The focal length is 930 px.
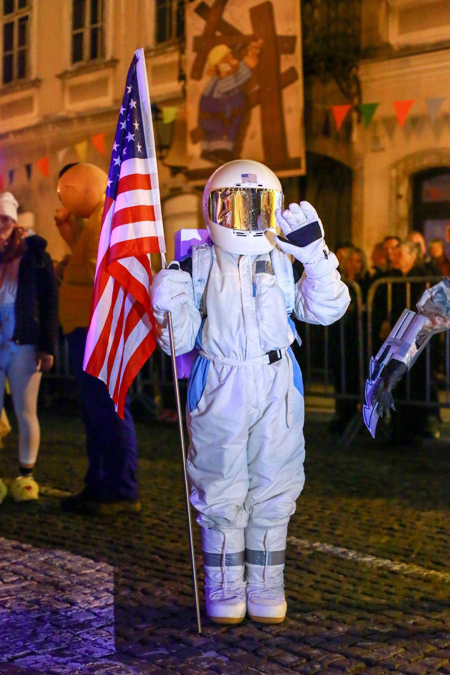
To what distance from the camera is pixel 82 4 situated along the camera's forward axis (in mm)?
10211

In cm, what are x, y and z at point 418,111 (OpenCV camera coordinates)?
(222, -260, 1070)

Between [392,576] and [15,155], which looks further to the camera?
[15,155]

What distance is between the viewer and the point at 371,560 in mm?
4402

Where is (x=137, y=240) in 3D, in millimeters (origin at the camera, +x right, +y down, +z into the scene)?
(-343, -383, 3658)

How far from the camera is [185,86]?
11594 millimetres

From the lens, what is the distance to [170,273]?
3477 millimetres

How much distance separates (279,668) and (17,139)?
10.4m

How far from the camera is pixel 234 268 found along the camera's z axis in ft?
11.7

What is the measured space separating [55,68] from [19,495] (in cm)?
723

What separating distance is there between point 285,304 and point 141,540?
1.74 metres

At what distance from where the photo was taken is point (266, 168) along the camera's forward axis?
12.0 feet

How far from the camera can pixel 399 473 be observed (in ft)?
21.3

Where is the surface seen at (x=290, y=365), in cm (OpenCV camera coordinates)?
(26, 11, 364)

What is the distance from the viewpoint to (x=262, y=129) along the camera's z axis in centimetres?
1100

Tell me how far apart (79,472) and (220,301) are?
3.28 m

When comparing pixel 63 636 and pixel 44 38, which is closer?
pixel 63 636

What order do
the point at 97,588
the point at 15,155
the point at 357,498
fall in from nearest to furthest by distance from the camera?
the point at 97,588, the point at 357,498, the point at 15,155

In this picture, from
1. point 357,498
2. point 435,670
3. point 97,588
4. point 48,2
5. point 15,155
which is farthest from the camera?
point 15,155

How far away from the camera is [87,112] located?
39.3 feet

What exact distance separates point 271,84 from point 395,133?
162 cm

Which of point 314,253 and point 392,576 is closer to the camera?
point 314,253

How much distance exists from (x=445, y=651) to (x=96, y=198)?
3067 millimetres
